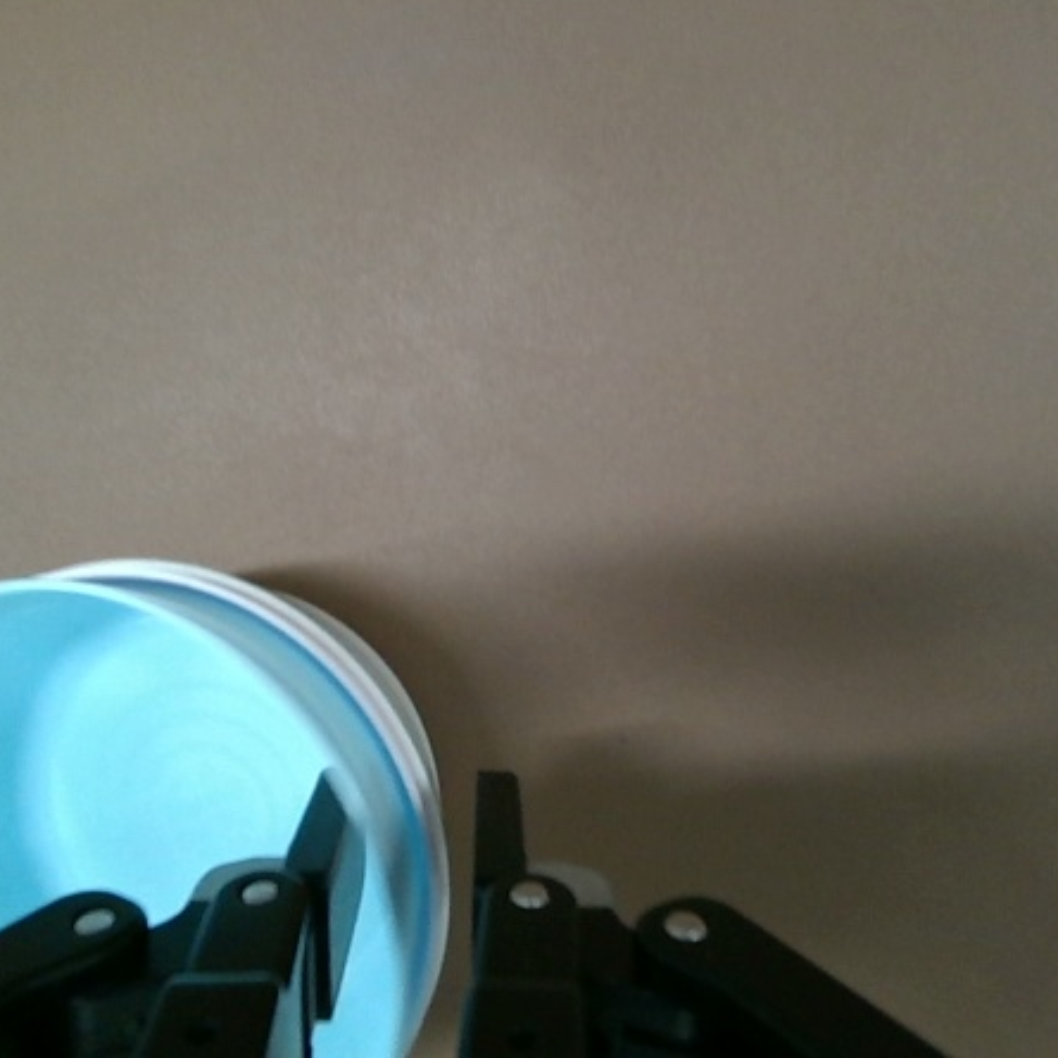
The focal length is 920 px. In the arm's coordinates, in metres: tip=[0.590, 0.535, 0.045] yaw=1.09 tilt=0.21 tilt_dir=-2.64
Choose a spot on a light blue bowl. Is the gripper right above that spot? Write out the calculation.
Light blue bowl: at (115, 726)
Spot straight below the gripper: (423, 825)
Offset right in the picture ≈ -0.082 m
Offset up in the picture ≈ 0.007 m
Picture right, in the arm's axes = (cos(yaw), sin(yaw)) = (cos(1.09), sin(1.09)) = (0.462, 0.887)
Picture up, in the arm's axes = (-sin(yaw), cos(yaw)) = (-0.887, 0.462)
Move = offset right * picture right + offset up * picture up = -0.082 * (0.462, 0.887) + 0.007 * (-0.887, 0.462) = (-0.044, -0.070) m
Target = tip + move = (0.590, 0.535) + (-0.044, -0.070) = (0.546, 0.465) m
Distance to move = sqrt((-0.044)^2 + (-0.070)^2) = 0.083 m
Lined up (within 0.02 m)? 0.083 >= 0.02, so no
